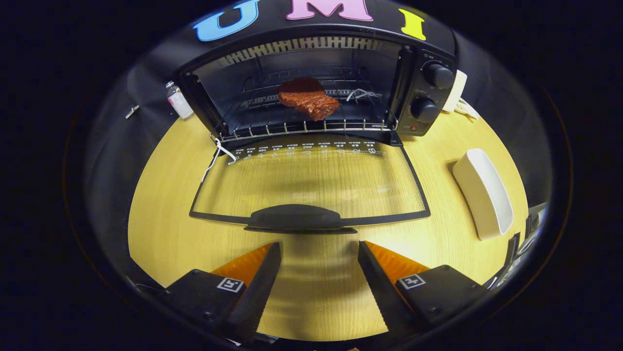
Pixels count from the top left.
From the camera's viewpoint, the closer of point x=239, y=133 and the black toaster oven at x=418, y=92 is the black toaster oven at x=418, y=92.
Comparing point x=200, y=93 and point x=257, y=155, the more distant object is point x=257, y=155.
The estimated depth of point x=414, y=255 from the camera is 14.6 centimetres.
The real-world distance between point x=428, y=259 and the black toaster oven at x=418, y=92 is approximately 23.2 centimetres.
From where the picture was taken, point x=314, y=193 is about 19.3 centimetres away.
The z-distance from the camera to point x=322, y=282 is 14.3 centimetres.
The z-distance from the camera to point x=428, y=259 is 13.9 centimetres.
